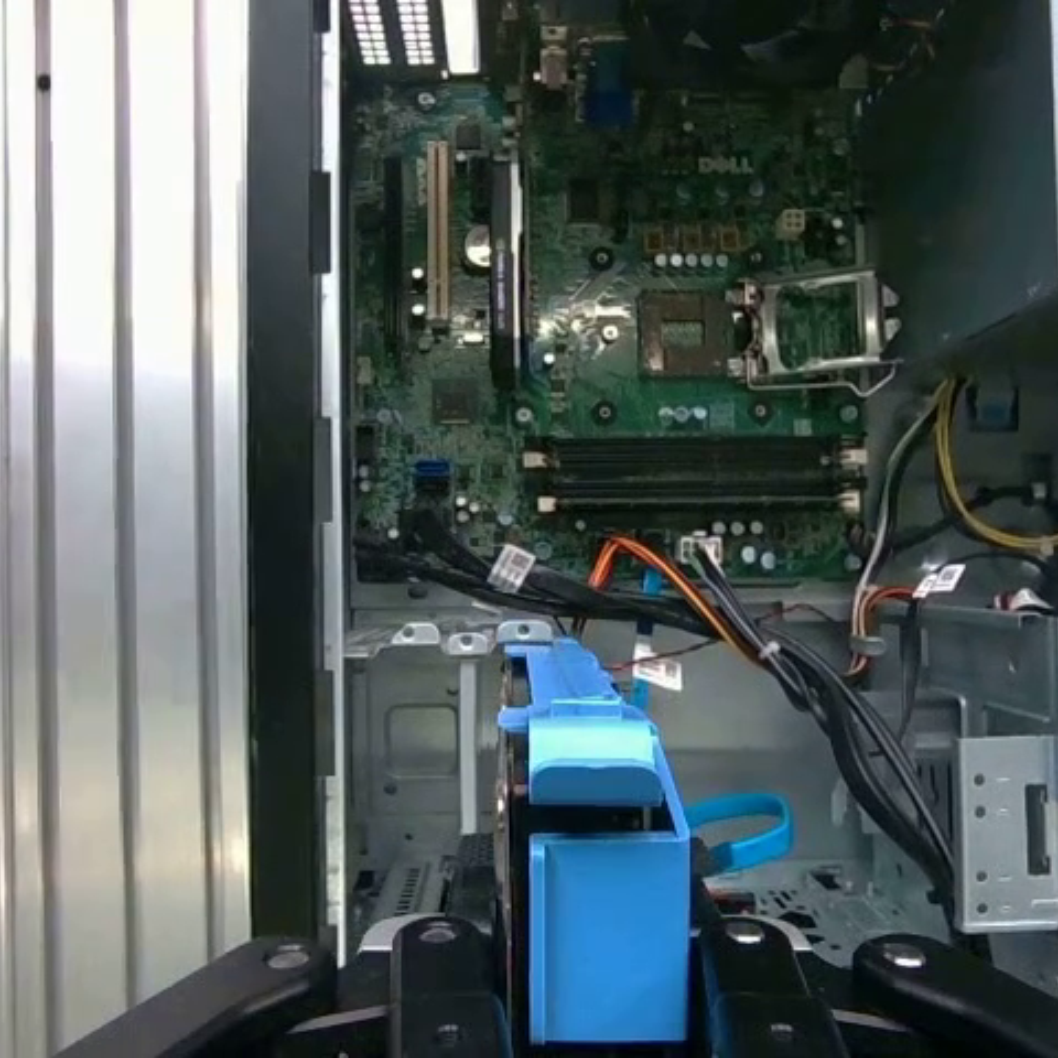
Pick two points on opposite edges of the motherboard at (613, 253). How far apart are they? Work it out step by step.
True size ≈ 21.3 cm
Opposite edges: (599, 540), (622, 91)
Size in pixels = √((622 - 599)² + (540 - 91)²) = 450 px
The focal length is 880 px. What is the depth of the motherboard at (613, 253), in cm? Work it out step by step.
Distance = focal length · true size / size in pixels = 880 · 21.3 / 450 = 41.7 cm
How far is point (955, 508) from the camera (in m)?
0.390
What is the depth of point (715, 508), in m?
0.406
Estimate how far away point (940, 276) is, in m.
0.359
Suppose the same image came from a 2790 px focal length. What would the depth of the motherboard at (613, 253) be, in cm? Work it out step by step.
Distance = focal length · true size / size in pixels = 2790 · 21.3 / 450 = 132.1 cm
